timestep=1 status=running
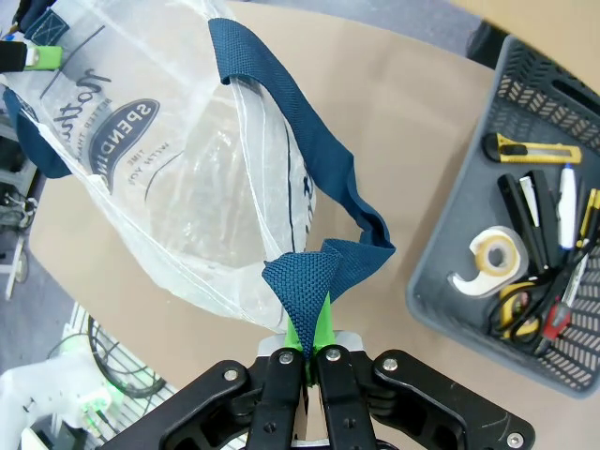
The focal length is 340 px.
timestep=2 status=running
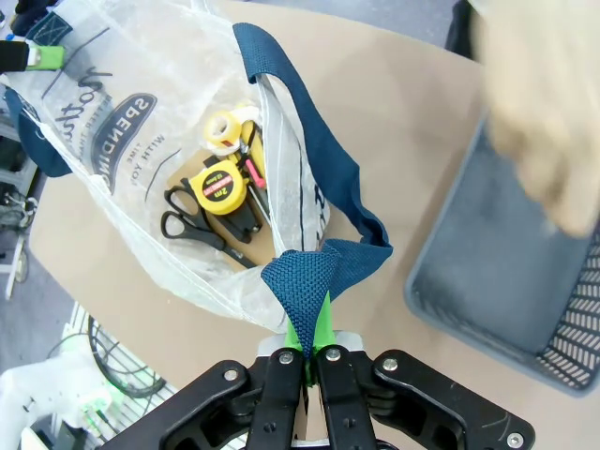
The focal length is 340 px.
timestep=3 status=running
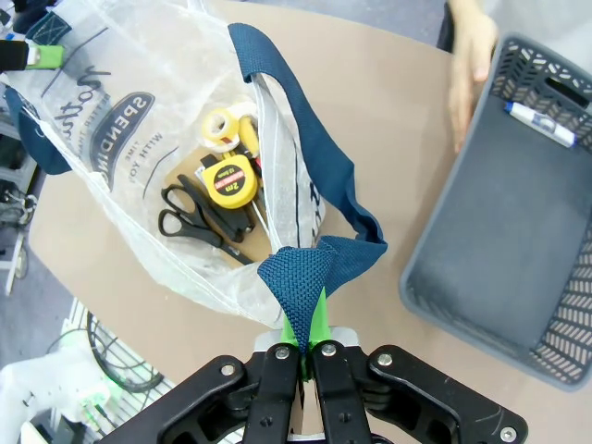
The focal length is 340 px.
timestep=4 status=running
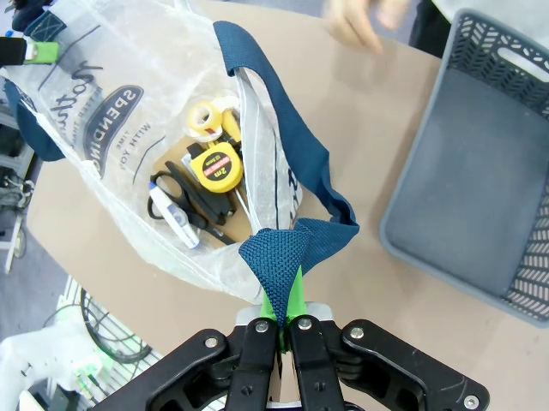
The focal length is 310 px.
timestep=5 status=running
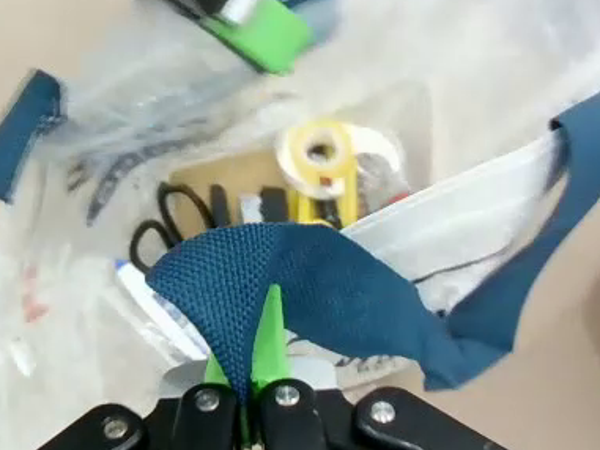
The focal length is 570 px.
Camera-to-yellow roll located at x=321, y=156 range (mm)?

422

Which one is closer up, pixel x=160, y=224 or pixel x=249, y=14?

pixel x=249, y=14

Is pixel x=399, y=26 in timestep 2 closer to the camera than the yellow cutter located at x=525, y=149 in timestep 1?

no

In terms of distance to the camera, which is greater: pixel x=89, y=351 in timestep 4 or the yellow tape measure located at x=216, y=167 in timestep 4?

pixel x=89, y=351 in timestep 4

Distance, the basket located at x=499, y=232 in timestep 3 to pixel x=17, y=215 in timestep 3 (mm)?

2844

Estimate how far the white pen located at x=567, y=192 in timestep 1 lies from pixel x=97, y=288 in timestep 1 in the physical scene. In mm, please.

722

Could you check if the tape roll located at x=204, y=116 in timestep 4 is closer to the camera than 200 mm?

no

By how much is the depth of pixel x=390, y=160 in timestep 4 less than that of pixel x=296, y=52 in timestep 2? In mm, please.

66

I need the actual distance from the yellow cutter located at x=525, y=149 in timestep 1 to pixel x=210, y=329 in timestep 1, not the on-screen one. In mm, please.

480

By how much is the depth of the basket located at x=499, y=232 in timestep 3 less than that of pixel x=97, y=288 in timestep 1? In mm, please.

144

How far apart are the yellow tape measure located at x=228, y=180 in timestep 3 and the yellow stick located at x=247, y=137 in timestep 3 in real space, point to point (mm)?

66

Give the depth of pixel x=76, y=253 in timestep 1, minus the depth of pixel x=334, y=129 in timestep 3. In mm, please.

98

